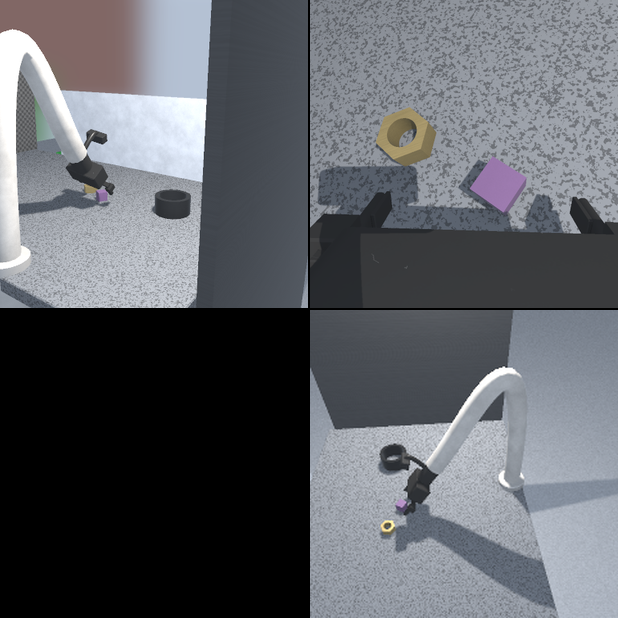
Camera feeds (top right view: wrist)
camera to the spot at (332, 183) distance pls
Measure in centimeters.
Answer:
21.6 cm.
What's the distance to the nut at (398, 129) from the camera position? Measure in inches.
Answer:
8.2 in.
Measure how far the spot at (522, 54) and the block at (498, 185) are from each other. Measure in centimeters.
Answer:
12.8 cm.
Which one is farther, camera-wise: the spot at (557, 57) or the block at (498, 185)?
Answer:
The spot at (557, 57).
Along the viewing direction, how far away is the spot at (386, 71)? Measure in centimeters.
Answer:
24.3 cm.
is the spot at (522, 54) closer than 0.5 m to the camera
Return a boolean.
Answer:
True
